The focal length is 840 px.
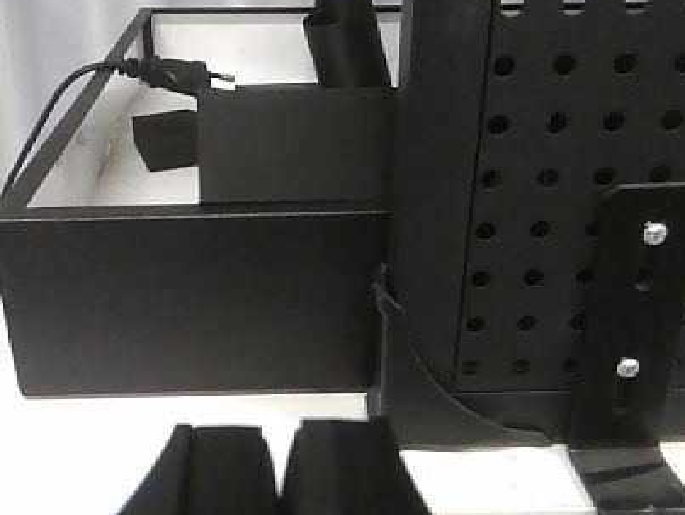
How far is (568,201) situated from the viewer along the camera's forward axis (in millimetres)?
251

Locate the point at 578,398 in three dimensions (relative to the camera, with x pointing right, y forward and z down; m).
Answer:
(0.075, 0.275, 0.045)

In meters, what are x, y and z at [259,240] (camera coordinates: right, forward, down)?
(-0.028, 0.279, -0.006)

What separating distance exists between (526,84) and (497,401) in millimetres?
103

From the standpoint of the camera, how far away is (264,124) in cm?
28.6

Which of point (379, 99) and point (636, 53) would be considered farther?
point (379, 99)

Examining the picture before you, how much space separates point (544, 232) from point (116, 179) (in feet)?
0.841

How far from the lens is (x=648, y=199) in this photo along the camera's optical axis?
25.0 centimetres

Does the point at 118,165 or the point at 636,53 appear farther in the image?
the point at 118,165

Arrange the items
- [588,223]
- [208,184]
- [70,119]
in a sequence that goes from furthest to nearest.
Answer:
[70,119] > [208,184] > [588,223]

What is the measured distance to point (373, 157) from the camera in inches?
11.28

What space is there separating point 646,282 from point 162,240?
15.2cm

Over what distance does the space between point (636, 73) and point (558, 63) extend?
2.1 cm

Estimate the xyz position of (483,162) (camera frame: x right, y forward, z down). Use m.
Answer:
(0.040, 0.244, -0.027)

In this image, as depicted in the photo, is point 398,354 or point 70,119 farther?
point 70,119

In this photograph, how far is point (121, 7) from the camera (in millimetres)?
927

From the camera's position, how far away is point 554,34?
0.232m

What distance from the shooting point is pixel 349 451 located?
10.2 centimetres

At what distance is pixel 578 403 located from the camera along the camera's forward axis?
27.6cm

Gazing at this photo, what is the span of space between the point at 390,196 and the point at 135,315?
97 mm

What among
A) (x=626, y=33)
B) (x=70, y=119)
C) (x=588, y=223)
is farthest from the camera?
(x=70, y=119)

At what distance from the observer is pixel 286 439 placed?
0.940 ft

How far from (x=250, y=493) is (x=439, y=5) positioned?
0.165 metres
